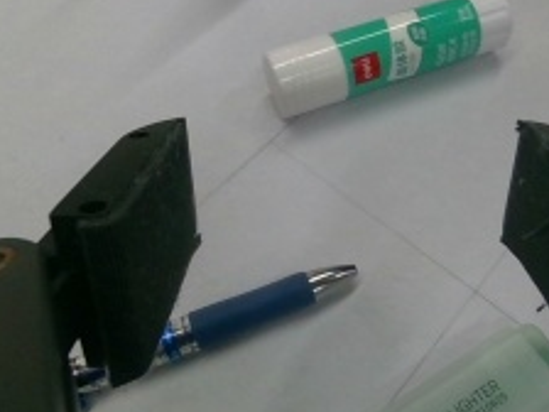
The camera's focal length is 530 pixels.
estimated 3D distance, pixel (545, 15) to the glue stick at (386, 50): 0.086 m
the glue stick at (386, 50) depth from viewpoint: 0.194 m
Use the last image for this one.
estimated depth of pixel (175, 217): 0.104 m
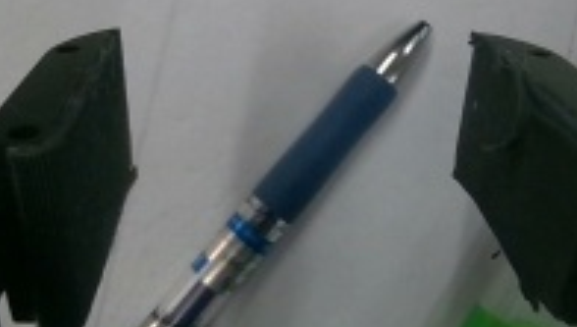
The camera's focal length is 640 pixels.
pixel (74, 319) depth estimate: 0.086 m
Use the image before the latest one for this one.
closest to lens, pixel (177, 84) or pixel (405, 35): pixel (405, 35)
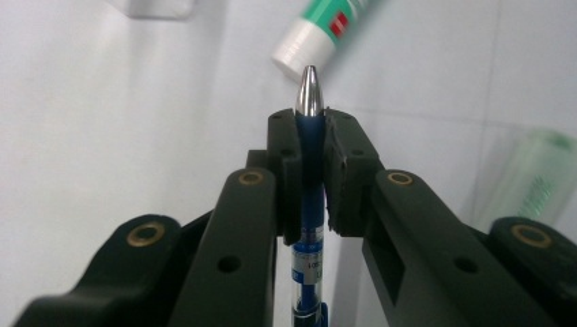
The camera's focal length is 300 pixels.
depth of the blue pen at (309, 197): 0.108 m
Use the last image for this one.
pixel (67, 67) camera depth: 0.229 m
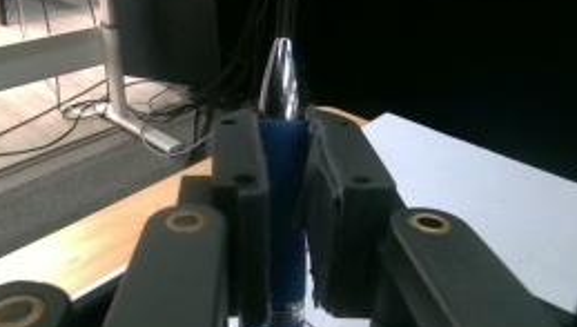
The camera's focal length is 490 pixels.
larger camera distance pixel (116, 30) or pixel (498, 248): pixel (116, 30)
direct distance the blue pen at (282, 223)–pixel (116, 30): 1.821 m
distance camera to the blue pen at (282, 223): 0.109 m
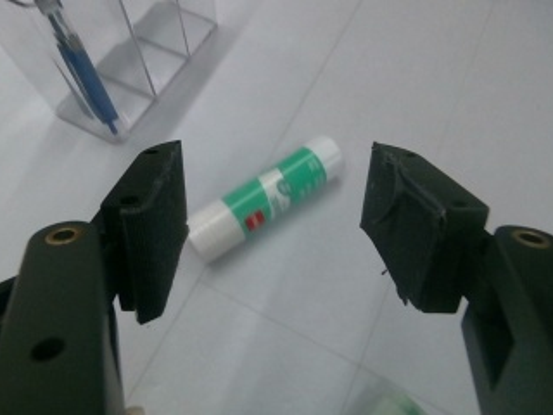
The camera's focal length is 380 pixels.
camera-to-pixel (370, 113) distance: 0.251 m
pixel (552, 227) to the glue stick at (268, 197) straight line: 0.162 m
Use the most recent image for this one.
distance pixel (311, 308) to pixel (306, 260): 0.026 m
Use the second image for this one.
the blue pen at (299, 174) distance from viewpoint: 0.144 m
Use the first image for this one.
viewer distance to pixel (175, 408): 0.160 m
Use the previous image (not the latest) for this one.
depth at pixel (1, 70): 1.506 m
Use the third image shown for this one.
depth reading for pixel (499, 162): 0.142 m
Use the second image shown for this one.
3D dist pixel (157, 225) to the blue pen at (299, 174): 0.038 m
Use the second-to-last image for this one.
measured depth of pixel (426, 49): 1.231 m
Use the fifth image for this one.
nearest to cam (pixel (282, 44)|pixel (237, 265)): pixel (237, 265)
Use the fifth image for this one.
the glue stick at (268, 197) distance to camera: 0.199 m
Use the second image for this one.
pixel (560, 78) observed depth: 0.094 m
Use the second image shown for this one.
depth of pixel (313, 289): 0.151 m
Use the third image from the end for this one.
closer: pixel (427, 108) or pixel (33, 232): pixel (427, 108)
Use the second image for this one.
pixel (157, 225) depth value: 0.154 m
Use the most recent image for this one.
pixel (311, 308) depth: 0.197 m
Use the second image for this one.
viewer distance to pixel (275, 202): 0.144 m
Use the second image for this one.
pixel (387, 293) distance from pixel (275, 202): 0.034 m
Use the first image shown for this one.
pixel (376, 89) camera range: 0.212 m
